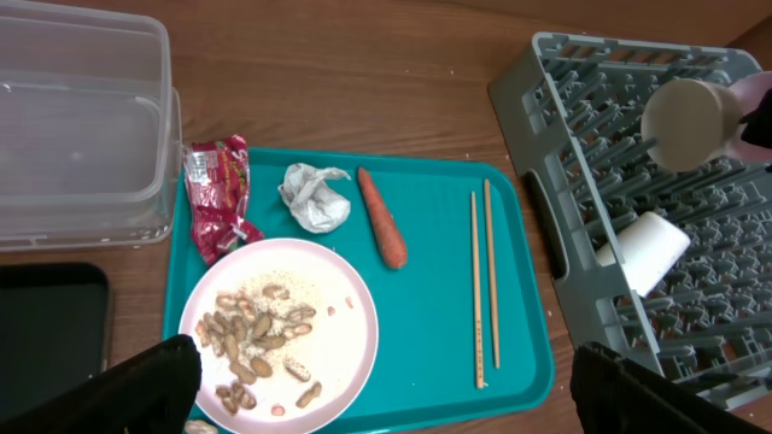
### Range to the plate at pixel (280, 257) in mm?
404 millimetres

### Camera view: the plate at pixel (280, 257) left or right of the gripper?
left

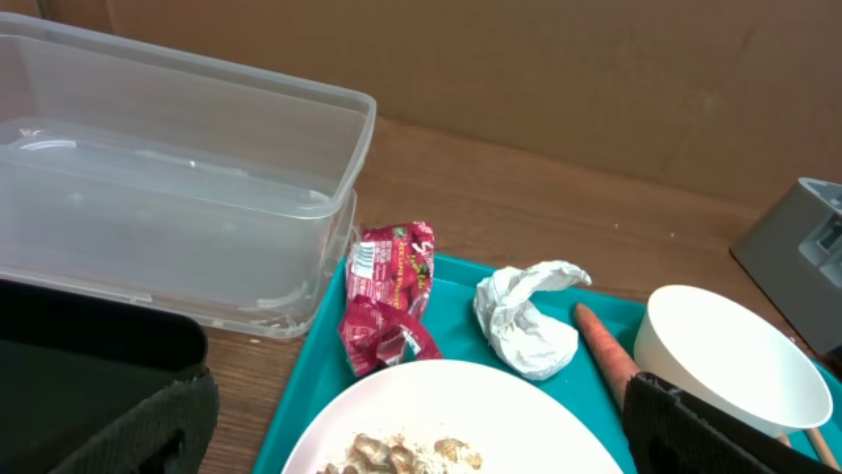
### Range to the plate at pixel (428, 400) in mm?
248 millimetres

### Camera view: the white bowl at pixel (708, 346) left or right of the gripper?
right

